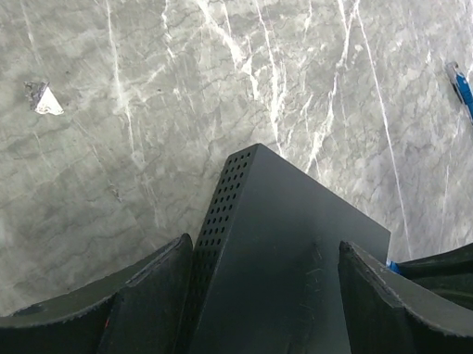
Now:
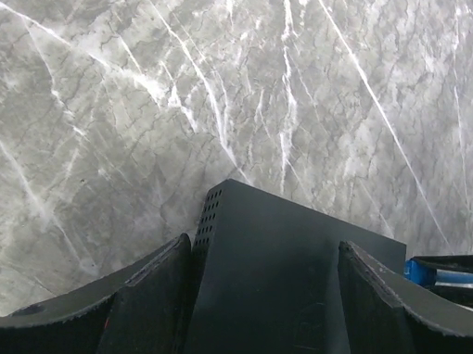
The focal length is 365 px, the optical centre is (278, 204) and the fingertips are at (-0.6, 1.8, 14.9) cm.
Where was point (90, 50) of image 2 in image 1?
[200, 1]
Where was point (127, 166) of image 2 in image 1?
[196, 97]
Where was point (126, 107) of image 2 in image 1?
[211, 54]
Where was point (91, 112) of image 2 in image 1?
[184, 44]
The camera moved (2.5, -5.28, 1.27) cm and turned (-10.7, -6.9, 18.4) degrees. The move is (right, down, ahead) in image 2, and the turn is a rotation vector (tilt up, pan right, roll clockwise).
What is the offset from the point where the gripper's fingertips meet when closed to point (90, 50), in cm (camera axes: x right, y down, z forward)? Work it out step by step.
Match in image 1: (200, 1)
Lens distortion: small
With the camera's turn undone = (200, 1) rotated by (10.7, 6.9, -18.4) degrees = (161, -57)
Parallax in y = -57 - 50 = -107 px
Pixels from centre = -57 - 204 = -261 px
Depth = (focal length × move down - pixels from centre × move ahead) / parallax = (365 × (-5.28) - (-261) × 1.27) / (-107) = (-1927.2 - (-331.47)) / (-107) = -1595.73 / (-107) = 14.9 cm
Right of the camera ≈ -7.8 cm
Down from the camera ≈ -6.4 cm
From the fingertips = (right, down, depth) - fingertips = (-7.8, -6.4, 14.9) - (-0.6, 1.8, 14.9) = (-7.2, -8.2, 0.0) cm
Is that point where the fingertips would close? no
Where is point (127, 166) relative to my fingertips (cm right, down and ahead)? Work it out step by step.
Match in image 1: (196, 97)
Lens distortion: small
With the camera's turn undone = (196, 97) rotated by (10.7, 6.9, -18.4) degrees = (195, 50)
Parallax in y = 50 - 166 = -116 px
Pixels from centre = 50 - 204 = -154 px
Depth = (focal length × move down - pixels from centre × move ahead) / parallax = (365 × (-5.28) - (-154) × 1.27) / (-116) = (-1927.2 - (-195.58)) / (-116) = -1731.62 / (-116) = 14.9 cm
Right of the camera = (x - centre x) × depth / focal length = (127 - 278) × 14.9 / 365 = -6.2 cm
Down from the camera = (y - centre y) × depth / focal length = (166 - 204) × 14.9 / 365 = -1.6 cm
From the fingertips = (right, down, depth) - fingertips = (-6.2, -1.6, 14.9) - (-0.6, 1.8, 14.9) = (-5.6, -3.4, 0.0) cm
Is that point where the fingertips would close? no
